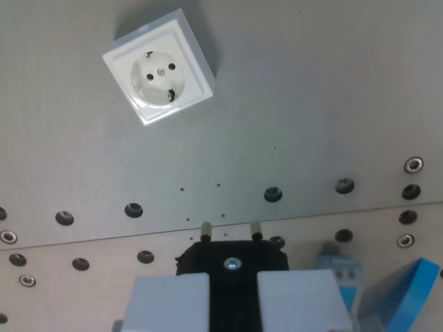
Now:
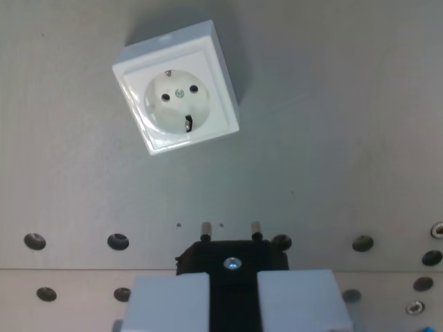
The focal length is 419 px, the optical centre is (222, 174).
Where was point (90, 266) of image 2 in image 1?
[113, 235]
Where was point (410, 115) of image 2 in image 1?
[365, 65]
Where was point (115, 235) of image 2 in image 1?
[131, 205]
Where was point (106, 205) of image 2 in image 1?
[118, 179]
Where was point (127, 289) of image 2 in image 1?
[149, 252]
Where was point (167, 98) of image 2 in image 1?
[151, 77]
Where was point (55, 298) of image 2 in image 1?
[88, 267]
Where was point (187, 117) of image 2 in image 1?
[170, 90]
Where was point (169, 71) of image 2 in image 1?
[148, 53]
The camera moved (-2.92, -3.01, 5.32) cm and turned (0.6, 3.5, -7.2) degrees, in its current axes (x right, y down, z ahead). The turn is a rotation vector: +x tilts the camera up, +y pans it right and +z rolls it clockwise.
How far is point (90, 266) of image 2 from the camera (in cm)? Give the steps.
In image 1: (113, 235)
Lens distortion: small
Corrected for the turn = (113, 235) rotated by (-0.6, -3.5, 7.2) degrees = (78, 225)
Disparity in y = 225 - 266 = -41 px
Pixels from centre = 225 - 174 = 51 px
Depth = (focal length * move down - pixels from centre * move ahead) / disparity = (419 * (-3.01) - 51 * 5.32) / (-41) = (-1261.19 - 271.32) / (-41) = -1532.51 / (-41) = 37.4 cm
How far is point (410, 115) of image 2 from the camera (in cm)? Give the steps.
In image 1: (365, 65)
Lens distortion: small
Corrected for the turn = (365, 65) rotated by (-0.6, -3.5, 7.2) degrees = (349, 89)
Disparity in x = 349 - 410 = -61 px
Pixels from centre = 349 - 222 = 127 px
Depth = (focal length * move right - pixels from centre * move ahead) / disparity = (419 * (-2.92) - 127 * 5.32) / (-61) = (-1223.48 - 675.64) / (-61) = -1899.12 / (-61) = 31.1 cm
